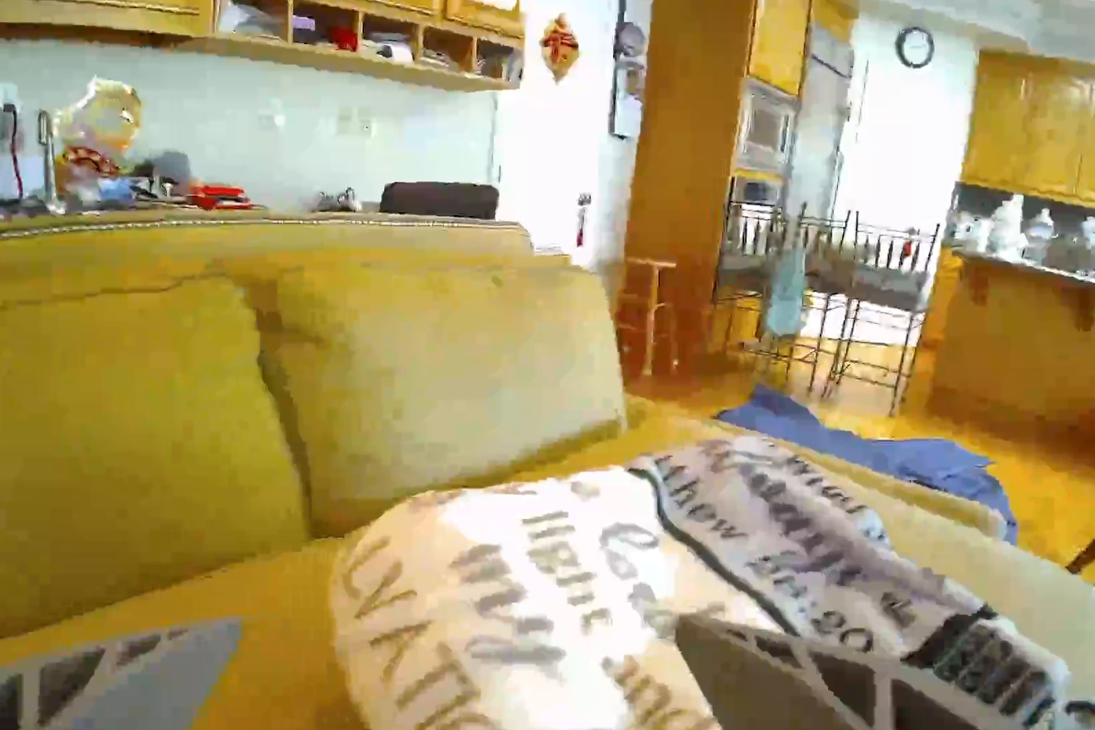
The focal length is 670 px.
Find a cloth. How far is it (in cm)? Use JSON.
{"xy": [933, 463], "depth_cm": 265.2}
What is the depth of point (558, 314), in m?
0.997
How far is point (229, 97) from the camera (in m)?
2.164
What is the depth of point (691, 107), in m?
3.515
